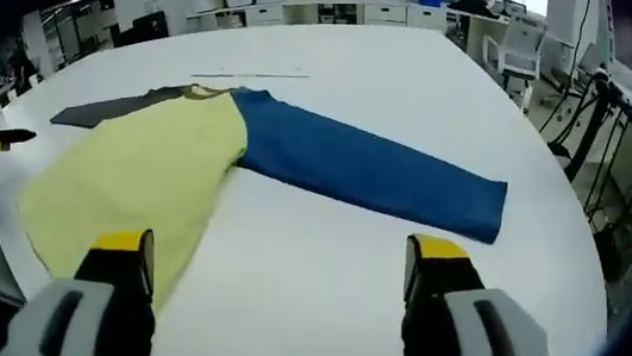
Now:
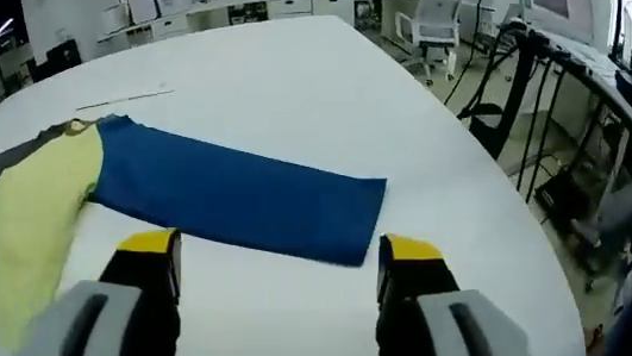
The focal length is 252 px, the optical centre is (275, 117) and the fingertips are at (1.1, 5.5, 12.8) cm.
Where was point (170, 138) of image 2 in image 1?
[315, 118]
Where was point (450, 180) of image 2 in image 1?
[541, 201]
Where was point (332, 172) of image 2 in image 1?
[463, 168]
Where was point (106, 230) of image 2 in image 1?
[261, 198]
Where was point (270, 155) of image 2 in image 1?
[408, 145]
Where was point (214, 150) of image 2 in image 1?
[359, 134]
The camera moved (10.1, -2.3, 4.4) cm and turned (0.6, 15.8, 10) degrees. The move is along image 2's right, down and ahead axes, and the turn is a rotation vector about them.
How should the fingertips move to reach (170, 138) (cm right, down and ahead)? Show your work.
In image 1: (315, 118)
Lens distortion: too large to triangulate
Depth ~ 31.5 cm
Right of the camera ~ -14.0 cm
Down from the camera ~ 2.9 cm
Offset = (right, down, depth) - fingertips = (-14.0, 2.9, 31.5) - (1.1, 5.5, 12.8) = (-15.1, -2.6, 18.7) cm
Between the fingers? no
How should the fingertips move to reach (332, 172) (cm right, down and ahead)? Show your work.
In image 1: (463, 168)
Lens distortion: too large to triangulate
Depth ~ 23.8 cm
Right of the camera ~ 5.5 cm
Down from the camera ~ 5.4 cm
Offset = (right, down, depth) - fingertips = (5.5, 5.4, 23.8) - (1.1, 5.5, 12.8) = (4.4, -0.1, 11.0) cm
Between the fingers? no
